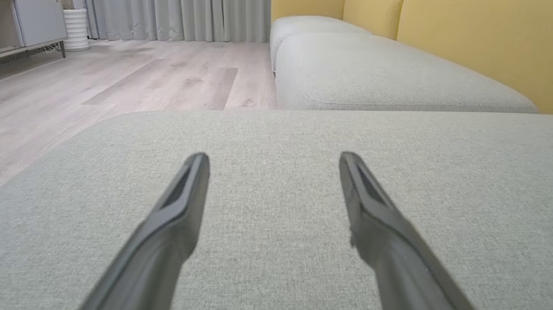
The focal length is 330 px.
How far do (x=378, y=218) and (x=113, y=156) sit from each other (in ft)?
1.167

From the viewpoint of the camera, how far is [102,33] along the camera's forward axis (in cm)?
358.0

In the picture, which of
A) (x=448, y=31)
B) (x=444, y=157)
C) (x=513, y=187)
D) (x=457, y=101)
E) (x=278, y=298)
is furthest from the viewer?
(x=448, y=31)

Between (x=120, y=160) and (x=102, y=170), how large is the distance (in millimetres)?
23

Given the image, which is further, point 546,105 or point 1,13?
point 1,13

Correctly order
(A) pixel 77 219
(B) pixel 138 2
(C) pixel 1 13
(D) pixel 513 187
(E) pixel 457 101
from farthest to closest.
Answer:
(B) pixel 138 2 > (C) pixel 1 13 > (E) pixel 457 101 > (D) pixel 513 187 > (A) pixel 77 219

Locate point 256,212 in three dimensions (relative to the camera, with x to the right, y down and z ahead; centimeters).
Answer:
(-1.7, 4.7, 27.3)

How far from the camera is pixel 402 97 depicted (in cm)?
69.7

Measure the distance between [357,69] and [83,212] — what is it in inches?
28.35

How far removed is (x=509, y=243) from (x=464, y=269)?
1.97 inches

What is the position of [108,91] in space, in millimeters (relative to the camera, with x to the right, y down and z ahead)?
(-969, -364, 1841)

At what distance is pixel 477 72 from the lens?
0.919m

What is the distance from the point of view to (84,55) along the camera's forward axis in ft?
9.013

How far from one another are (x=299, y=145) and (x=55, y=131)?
4.401 ft

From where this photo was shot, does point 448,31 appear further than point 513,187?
Yes

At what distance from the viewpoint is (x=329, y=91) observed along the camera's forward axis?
723 mm

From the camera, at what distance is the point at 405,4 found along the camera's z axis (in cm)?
156.3

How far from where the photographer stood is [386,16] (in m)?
1.742

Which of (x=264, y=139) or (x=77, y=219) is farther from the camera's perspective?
(x=264, y=139)

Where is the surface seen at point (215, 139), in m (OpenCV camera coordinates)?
(-0.075, -0.019, 0.396)

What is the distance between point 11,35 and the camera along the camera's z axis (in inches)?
83.55

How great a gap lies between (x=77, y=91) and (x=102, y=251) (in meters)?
1.933

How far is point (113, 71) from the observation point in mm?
2292
